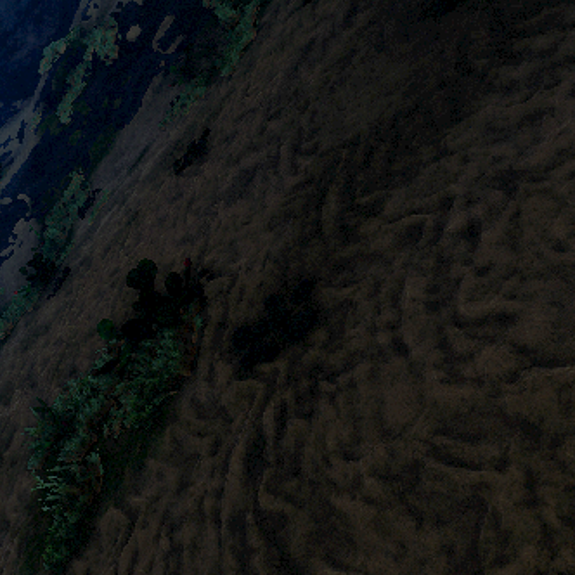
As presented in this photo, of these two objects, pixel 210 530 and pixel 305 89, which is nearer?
pixel 210 530

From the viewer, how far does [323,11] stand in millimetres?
6711

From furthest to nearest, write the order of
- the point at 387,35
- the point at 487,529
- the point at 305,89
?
the point at 305,89 → the point at 387,35 → the point at 487,529

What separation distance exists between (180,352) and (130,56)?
36.4 ft

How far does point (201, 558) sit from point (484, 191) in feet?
8.02

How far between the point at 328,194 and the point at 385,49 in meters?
1.65

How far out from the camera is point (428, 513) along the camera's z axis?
2220 millimetres

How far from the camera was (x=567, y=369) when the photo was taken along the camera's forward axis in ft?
6.85

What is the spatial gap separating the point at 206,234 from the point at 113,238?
375 centimetres

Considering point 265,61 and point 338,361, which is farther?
point 265,61

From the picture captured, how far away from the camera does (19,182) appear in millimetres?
14804

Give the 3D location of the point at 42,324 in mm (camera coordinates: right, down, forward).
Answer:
(-4345, 640, 9405)

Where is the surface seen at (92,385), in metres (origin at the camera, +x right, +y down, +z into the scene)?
(-1.95, 0.96, 5.38)

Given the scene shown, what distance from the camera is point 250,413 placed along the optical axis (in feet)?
11.0

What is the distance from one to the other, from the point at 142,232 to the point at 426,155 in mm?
5006

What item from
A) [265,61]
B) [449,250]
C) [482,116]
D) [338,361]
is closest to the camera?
[449,250]

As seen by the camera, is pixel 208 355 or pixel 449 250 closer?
pixel 449 250

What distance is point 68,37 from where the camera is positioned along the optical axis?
1498 cm

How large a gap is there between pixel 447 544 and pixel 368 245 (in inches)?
70.4

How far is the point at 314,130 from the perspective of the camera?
196 inches

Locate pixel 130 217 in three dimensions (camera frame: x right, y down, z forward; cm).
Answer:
(-251, -113, 853)

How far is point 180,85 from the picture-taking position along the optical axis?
11161mm

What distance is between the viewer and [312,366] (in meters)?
3.21
